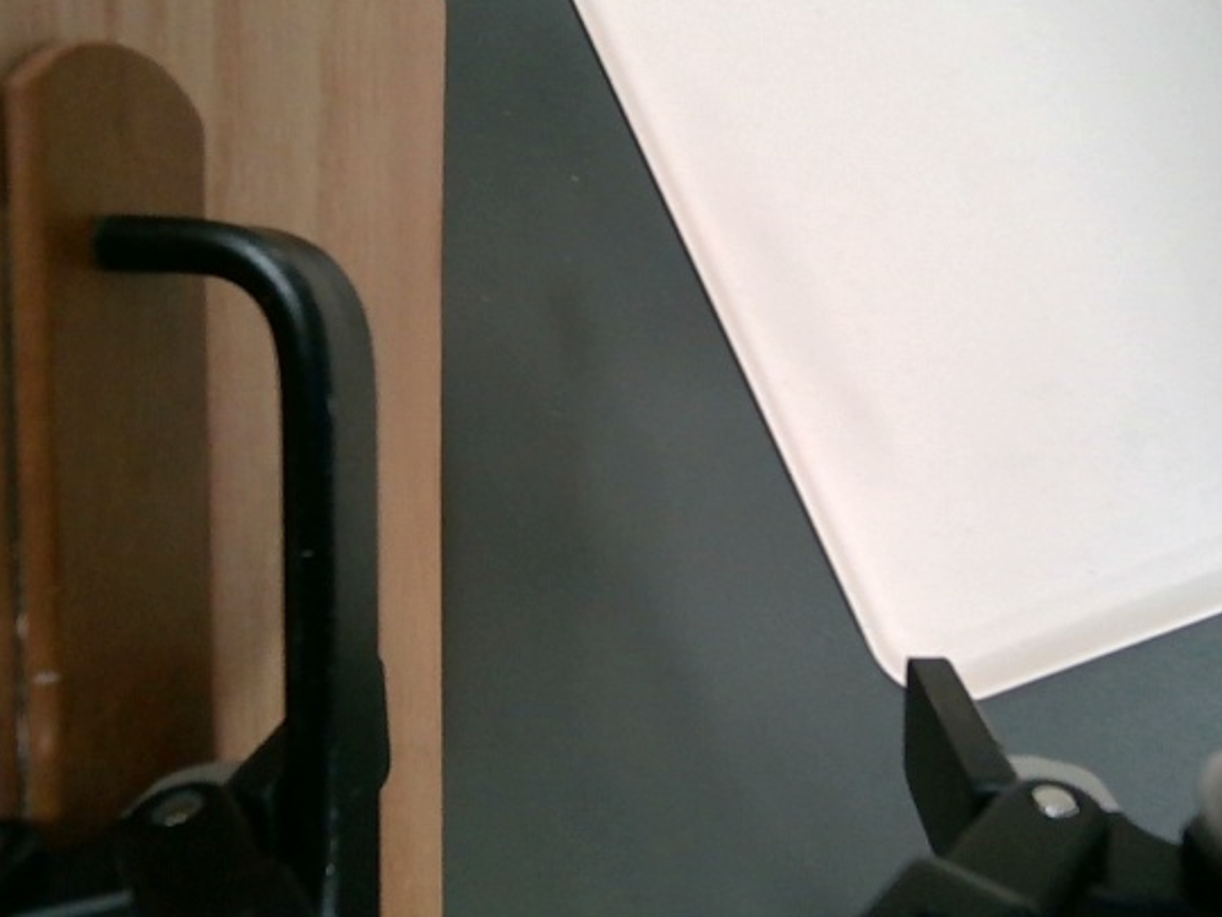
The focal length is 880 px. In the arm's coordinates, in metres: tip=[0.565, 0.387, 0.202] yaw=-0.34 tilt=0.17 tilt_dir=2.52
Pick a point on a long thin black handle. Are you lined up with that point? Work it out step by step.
Long thin black handle: pixel (333, 736)
Where the gripper would land: (757, 457)
Offset right in the image ≈ -0.027 m
Offset up in the image ≈ 0.012 m, ignoring height (the point only appears below the landing spot because of the viewpoint)
Image right, in the arm's axes = (cos(yaw), sin(yaw)) = (cos(-0.34), sin(-0.34)) = (0.943, -0.333)
Image up, in the arm's axes = (-sin(yaw), cos(yaw)) = (0.333, 0.943)
Move = offset right × image right + offset up × image up = -0.027 × (0.943, -0.333) + 0.012 × (0.333, 0.943) = (-0.021, 0.020) m
New position = tip + move = (0.565, 0.387) + (-0.021, 0.020) = (0.544, 0.407) m
Length of the move = √((-0.021)² + 0.020²) = 0.029 m
Lined up (within 0.02 m)? 0.029 ≥ 0.02, so no
